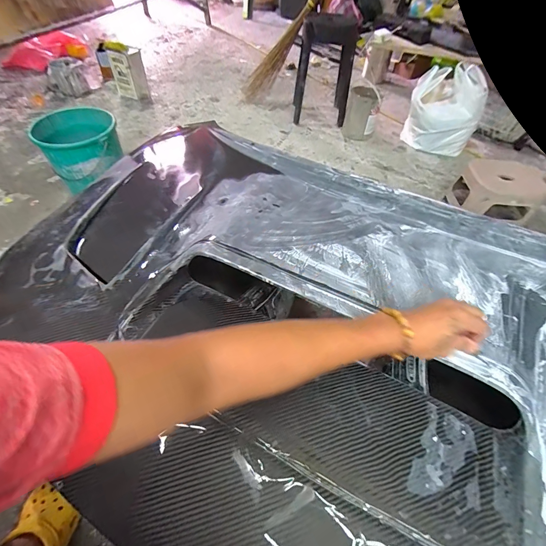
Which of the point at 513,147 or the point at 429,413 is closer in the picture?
the point at 429,413

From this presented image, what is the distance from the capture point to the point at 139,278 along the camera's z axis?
557 mm

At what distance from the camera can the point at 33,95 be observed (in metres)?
1.619

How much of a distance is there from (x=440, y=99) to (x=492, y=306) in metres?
1.359

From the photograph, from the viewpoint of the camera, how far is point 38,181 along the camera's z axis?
1262 millimetres

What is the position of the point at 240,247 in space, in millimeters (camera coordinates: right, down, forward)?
(-59, -46, 537)

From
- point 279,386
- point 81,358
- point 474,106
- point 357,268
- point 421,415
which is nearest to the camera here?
point 81,358

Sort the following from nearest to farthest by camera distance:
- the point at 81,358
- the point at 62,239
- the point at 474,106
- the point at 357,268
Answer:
the point at 81,358
the point at 357,268
the point at 62,239
the point at 474,106

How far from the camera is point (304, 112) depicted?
1.782m

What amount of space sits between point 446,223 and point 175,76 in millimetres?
2078

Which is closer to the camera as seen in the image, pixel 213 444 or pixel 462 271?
pixel 213 444

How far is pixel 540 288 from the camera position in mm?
596

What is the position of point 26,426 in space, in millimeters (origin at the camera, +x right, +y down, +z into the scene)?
(-136, 85, 164)

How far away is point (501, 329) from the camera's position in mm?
469

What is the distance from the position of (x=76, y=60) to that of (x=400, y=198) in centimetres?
211.6

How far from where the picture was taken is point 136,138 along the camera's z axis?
63.49 inches

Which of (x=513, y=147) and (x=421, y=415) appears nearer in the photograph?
(x=421, y=415)

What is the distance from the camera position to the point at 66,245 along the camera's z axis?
620 millimetres

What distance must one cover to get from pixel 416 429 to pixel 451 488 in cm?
7.4

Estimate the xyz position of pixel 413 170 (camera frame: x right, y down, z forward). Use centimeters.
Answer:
(66.4, -48.7, 140.6)

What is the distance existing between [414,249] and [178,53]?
8.368 feet

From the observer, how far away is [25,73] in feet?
6.389

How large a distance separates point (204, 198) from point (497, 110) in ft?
5.720
